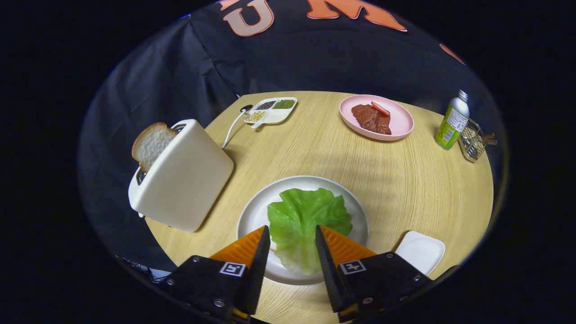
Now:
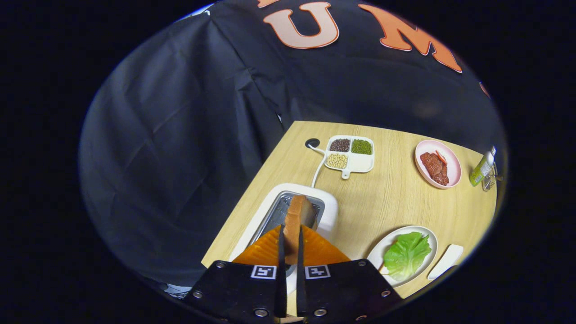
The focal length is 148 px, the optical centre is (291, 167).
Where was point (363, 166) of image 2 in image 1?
[277, 118]
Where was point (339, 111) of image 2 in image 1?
[285, 84]
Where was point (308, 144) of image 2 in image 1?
[242, 109]
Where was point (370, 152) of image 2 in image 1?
[289, 107]
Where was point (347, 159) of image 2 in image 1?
[264, 114]
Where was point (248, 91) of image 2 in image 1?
[209, 75]
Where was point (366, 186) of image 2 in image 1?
[275, 136]
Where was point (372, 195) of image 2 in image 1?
[278, 143]
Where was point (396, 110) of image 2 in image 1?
[336, 75]
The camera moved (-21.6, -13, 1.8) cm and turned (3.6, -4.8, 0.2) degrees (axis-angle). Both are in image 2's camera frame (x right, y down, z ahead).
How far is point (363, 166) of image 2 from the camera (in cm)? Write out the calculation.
In image 1: (277, 118)
Lens distortion: too large to triangulate
Estimated depth ≈ 39.6 cm
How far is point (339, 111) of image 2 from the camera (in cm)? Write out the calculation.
In image 1: (285, 84)
Lens distortion: too large to triangulate
Estimated depth ≈ 67.1 cm
